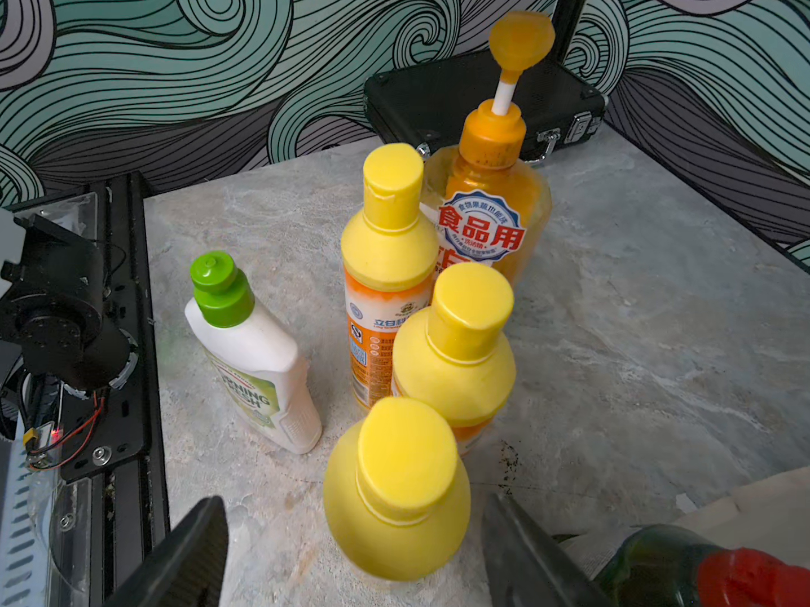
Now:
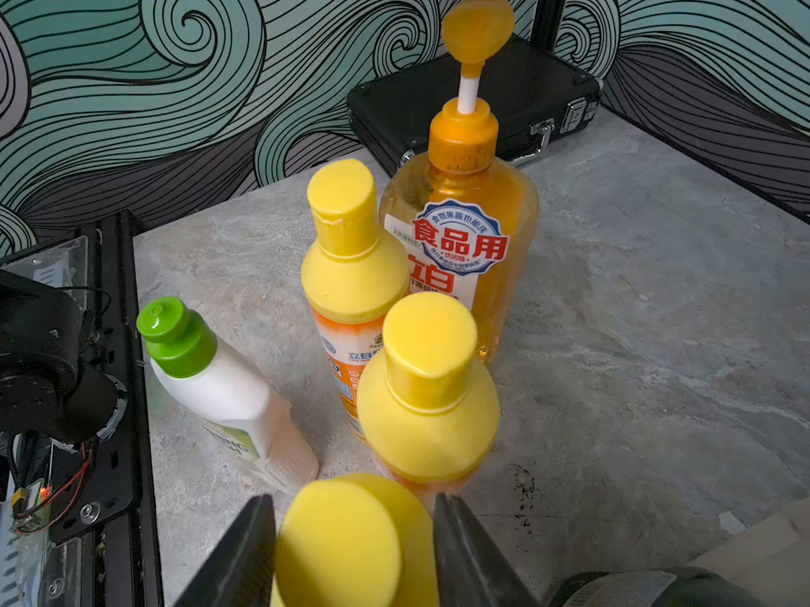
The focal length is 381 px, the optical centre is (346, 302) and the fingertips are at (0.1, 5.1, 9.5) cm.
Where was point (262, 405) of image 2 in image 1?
[291, 360]
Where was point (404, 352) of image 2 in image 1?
[454, 306]
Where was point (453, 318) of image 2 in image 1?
[495, 283]
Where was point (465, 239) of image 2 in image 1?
[485, 228]
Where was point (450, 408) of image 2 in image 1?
[481, 361]
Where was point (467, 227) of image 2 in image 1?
[490, 217]
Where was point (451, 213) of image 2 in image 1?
[477, 203]
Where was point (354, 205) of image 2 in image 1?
[406, 184]
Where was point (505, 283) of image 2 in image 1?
[513, 273]
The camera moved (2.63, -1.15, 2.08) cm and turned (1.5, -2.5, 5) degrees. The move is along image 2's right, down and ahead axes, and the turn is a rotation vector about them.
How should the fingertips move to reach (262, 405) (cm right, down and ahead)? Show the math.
Same point in image 1: (291, 360)
Lens distortion: small
With the camera's turn undone = (291, 360) rotated by (-1.5, 2.5, -5) degrees = (313, 374)
Disparity in x = 313 - 262 = 51 px
Pixels from centre = 313 - 346 = -33 px
Depth = (focal length * move right - pixels from centre * move ahead) / disparity = (381 * 2.63 - (-33) * 2.08) / 51 = (1002.03 - (-68.64)) / 51 = 1070.67 / 51 = 21.0 cm
Right of the camera: about -4.7 cm
Down from the camera: about 5.3 cm
Offset = (right, down, depth) - fingertips = (-4.7, 5.3, 21.0) - (0.1, 5.1, 9.5) = (-4.8, 0.2, 11.5) cm
If I closed now, would that point be between the fingertips? no
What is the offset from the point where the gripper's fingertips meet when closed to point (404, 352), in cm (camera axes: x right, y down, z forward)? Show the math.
Same point in image 1: (454, 306)
Lens distortion: small
With the camera's turn undone = (454, 306) rotated by (-1.5, 2.5, -5) degrees = (473, 306)
Disparity in x = 473 - 404 = 69 px
Pixels from centre = 473 - 346 = 127 px
Depth = (focal length * move right - pixels from centre * move ahead) / disparity = (381 * 2.63 - 127 * 2.08) / 69 = (1002.03 - 264.16) / 69 = 737.87 / 69 = 10.7 cm
Right of the camera = (x - centre x) * depth / focal length = (404 - 346) * 10.7 / 381 = 1.6 cm
Down from the camera = (y - centre y) * depth / focal length = (352 - 302) * 10.7 / 381 = 1.4 cm
Offset = (right, down, depth) - fingertips = (1.6, 1.4, 10.7) - (0.1, 5.1, 9.5) = (1.5, -3.7, 1.2) cm
If I closed now, would that point be between the fingertips? no
